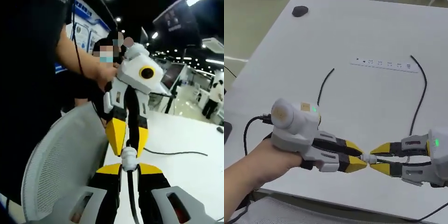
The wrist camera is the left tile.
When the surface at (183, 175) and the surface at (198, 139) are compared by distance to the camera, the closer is the surface at (183, 175).
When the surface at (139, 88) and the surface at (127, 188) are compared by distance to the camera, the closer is the surface at (139, 88).
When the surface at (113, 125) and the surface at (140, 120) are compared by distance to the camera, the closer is the surface at (113, 125).
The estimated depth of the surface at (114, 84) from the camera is sixteen centimetres.
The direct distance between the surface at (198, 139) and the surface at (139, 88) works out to fifty-six centimetres.
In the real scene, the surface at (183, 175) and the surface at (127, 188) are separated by twenty-two centimetres, point to point.
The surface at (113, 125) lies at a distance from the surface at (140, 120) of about five centimetres.
